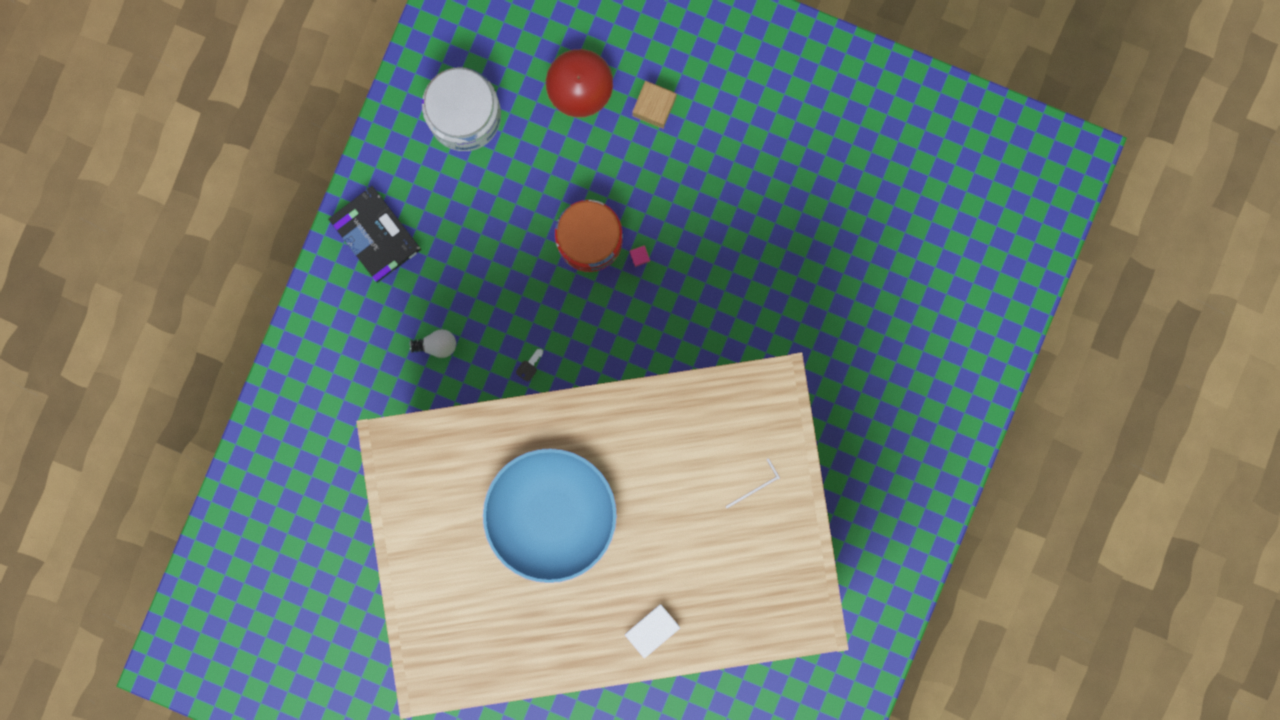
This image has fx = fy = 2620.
(1) Give the true size of the box at (374, 234) along its longest axis. A rough figure will do.
Solution: 10 cm
(2) Could a parallel gripper set to 20 cm close around the bowl? (yes/no)
Solution: yes
(3) How wide is the jar at (461, 109) where the fingers would close on it? A rough figure will do.
Solution: 8 cm
(4) What's the distance from my viewpoint to the bowl? A rough figure will do.
Solution: 252 cm
(5) Do you know how wide the box at (374, 234) is? A rough figure will do.
Solution: 7 cm
